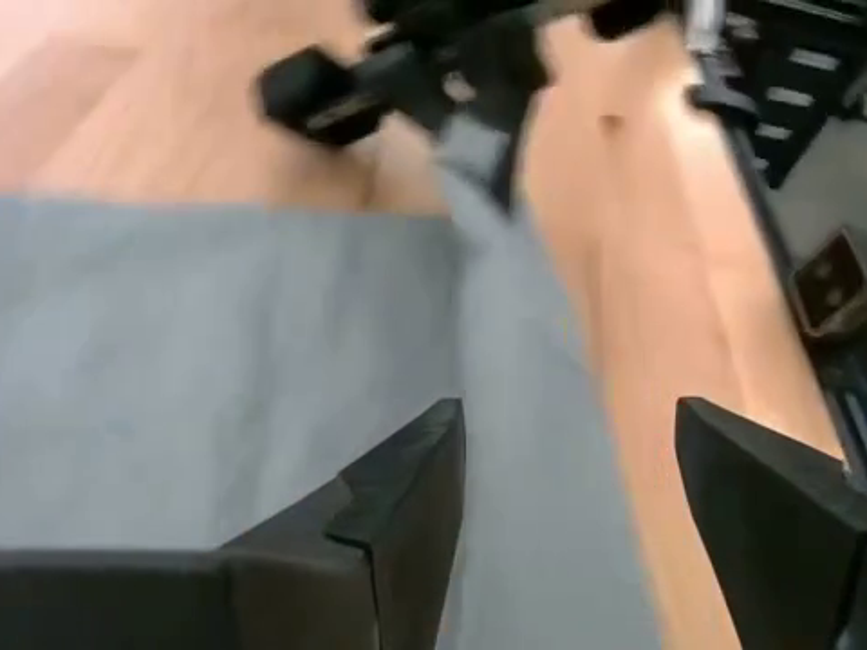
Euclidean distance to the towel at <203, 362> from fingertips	0.181 m
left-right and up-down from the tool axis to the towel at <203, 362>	left by 0.134 m, down by 0.035 m
